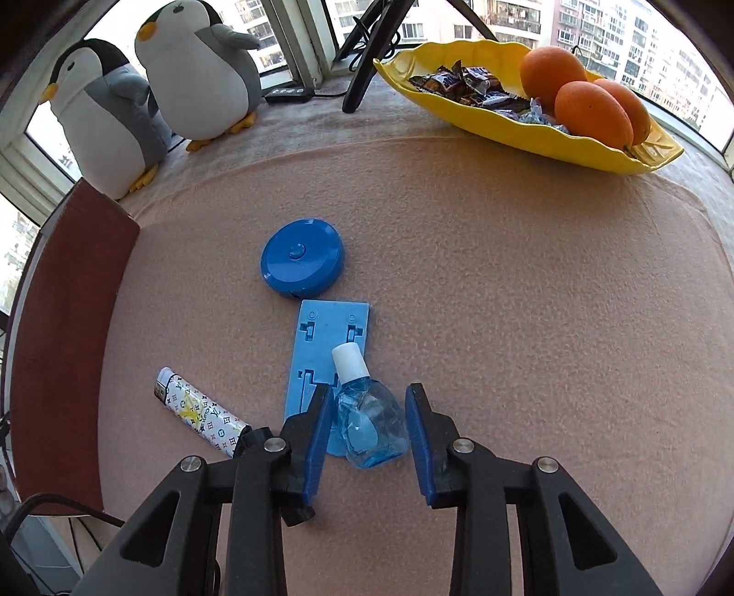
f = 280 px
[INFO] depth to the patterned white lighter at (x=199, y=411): 5.3 inches.
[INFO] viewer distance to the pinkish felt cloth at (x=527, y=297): 5.3 inches.
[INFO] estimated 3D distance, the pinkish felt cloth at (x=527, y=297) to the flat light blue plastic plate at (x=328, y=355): 4.3 inches.
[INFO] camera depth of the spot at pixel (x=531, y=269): 5.5 inches.
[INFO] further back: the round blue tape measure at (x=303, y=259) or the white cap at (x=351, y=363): The round blue tape measure.
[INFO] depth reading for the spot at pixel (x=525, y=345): 5.0 inches.
